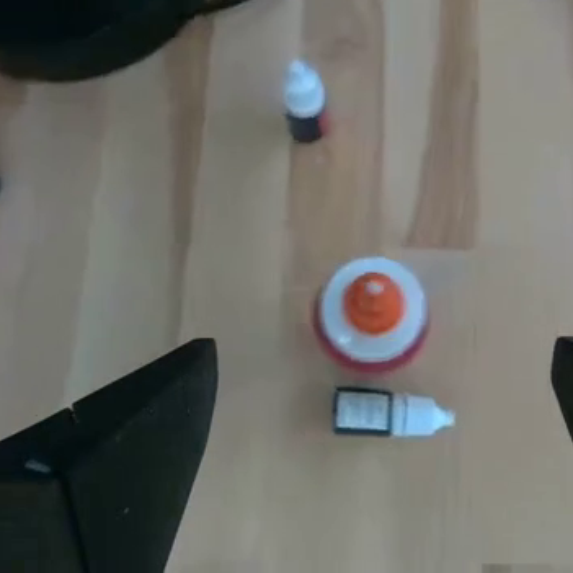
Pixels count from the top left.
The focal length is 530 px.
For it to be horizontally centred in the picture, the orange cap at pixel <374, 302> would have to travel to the left.
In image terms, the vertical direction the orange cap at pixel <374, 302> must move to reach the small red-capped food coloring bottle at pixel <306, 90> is up.
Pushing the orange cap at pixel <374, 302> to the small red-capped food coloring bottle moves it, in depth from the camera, farther
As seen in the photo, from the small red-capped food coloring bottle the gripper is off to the right.
